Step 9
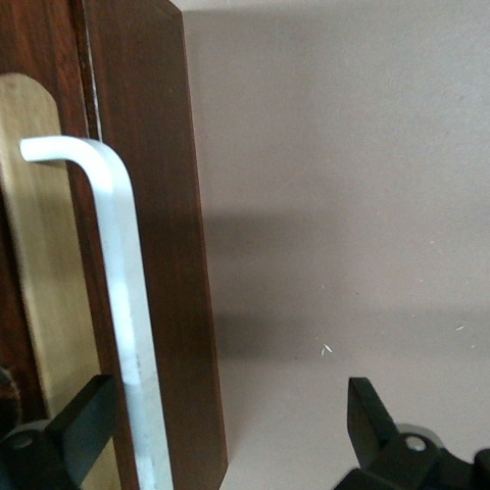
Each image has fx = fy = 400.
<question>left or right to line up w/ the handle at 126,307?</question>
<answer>left</answer>
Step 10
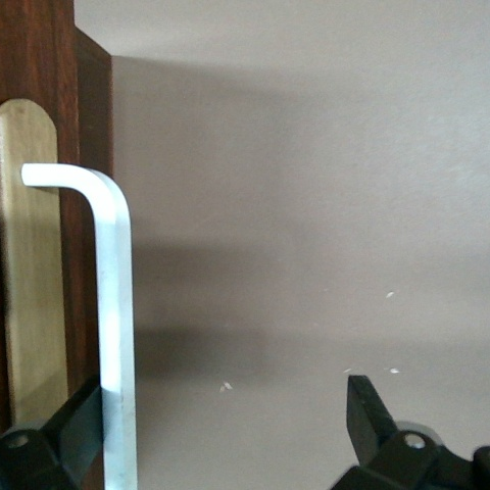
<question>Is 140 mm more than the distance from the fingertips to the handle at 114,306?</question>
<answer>yes</answer>
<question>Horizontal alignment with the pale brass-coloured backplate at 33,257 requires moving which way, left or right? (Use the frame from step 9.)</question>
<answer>left</answer>
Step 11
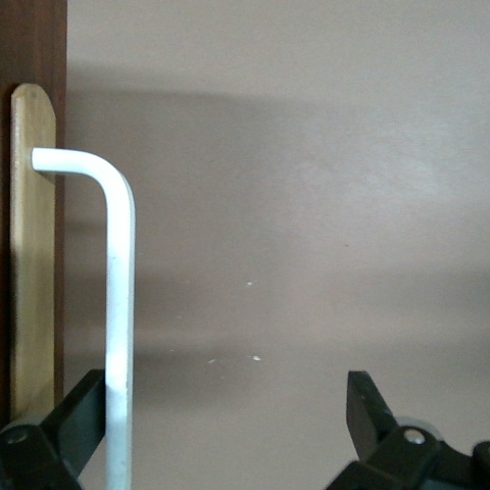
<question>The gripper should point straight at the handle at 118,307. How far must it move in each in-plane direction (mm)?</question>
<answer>left 35 mm, up 47 mm</answer>
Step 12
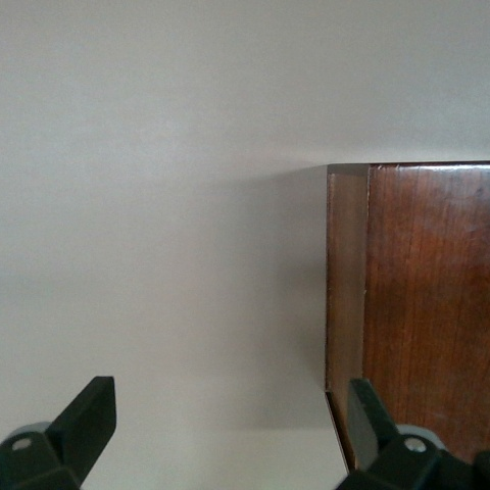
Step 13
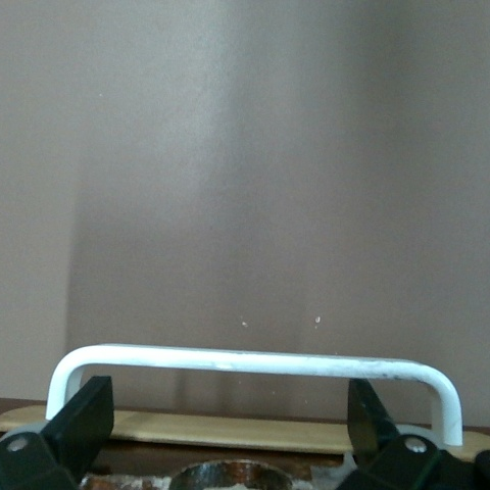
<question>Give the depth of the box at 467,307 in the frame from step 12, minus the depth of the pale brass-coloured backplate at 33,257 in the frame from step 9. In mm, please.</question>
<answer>229 mm</answer>
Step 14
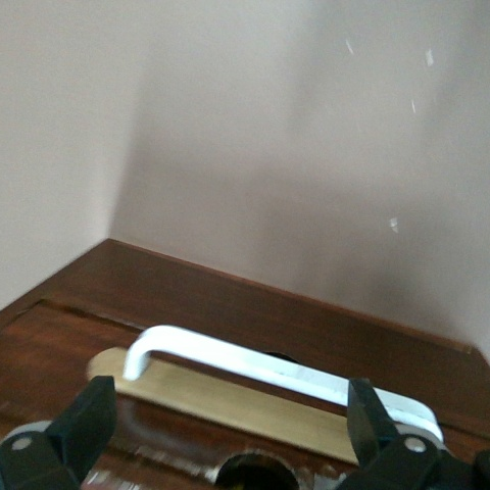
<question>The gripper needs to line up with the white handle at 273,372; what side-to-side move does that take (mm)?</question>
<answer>right 19 mm</answer>
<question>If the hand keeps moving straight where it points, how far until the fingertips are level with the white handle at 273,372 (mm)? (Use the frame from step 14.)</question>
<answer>34 mm</answer>
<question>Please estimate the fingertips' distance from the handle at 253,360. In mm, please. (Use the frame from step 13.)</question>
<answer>24 mm</answer>
